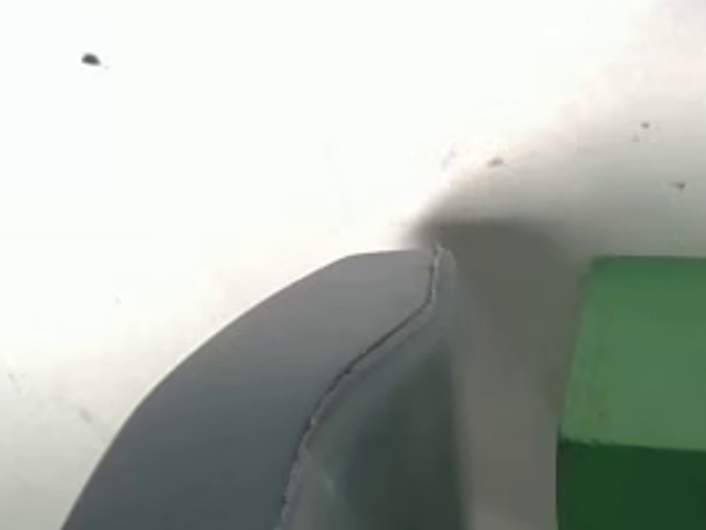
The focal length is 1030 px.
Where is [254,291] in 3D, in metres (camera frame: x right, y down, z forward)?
(-0.015, 0.004, 0.164)

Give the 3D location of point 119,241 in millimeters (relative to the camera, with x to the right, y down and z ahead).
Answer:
(-36, -3, 166)

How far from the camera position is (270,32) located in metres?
0.140

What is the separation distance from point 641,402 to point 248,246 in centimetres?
6.9

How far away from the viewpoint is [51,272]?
0.174 m

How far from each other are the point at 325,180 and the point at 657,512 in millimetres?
67

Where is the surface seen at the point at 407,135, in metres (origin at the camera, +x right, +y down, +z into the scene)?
(0.008, -0.017, 0.142)

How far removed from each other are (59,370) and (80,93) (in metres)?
0.055

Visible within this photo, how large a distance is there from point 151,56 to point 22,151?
1.15 inches

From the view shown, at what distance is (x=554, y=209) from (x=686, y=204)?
0.018 metres

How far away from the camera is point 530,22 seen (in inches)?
5.07

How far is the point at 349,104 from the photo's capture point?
142mm

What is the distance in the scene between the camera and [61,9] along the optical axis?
147mm

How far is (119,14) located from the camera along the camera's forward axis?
145mm

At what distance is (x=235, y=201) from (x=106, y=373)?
4.6 centimetres

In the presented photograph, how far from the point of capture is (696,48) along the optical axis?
0.124 metres

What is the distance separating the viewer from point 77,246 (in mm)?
169

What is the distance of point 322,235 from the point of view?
0.154 meters
